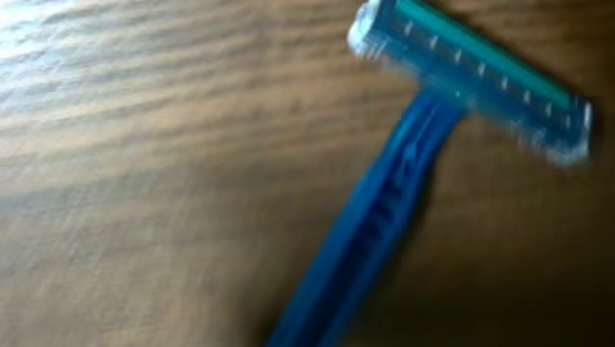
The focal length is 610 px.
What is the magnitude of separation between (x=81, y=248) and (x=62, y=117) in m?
0.03

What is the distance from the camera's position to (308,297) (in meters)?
0.12

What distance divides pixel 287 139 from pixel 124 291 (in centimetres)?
4.8

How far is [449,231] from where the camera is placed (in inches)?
5.00

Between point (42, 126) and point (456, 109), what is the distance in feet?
0.26

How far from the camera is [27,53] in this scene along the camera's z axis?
0.372ft

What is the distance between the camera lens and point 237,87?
0.384 feet

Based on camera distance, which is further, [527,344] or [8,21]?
[527,344]

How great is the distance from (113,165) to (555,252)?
94 millimetres

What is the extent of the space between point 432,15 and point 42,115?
74 millimetres

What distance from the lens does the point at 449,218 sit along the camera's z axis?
0.414 feet

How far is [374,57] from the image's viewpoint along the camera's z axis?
0.12m

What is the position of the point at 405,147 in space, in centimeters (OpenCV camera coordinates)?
(1.9, -0.5, 11.8)

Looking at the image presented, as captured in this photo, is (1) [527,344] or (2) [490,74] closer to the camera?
(2) [490,74]

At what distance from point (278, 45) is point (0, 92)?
0.168ft

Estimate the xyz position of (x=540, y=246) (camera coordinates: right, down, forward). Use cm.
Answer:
(5.1, 1.6, 12.9)

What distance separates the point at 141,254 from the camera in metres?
0.13

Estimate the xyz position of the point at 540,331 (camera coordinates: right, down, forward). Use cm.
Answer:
(5.4, 3.7, 13.6)

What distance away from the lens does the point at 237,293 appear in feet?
0.43

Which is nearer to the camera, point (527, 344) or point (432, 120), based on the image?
point (432, 120)

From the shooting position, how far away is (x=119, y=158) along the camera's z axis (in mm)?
121
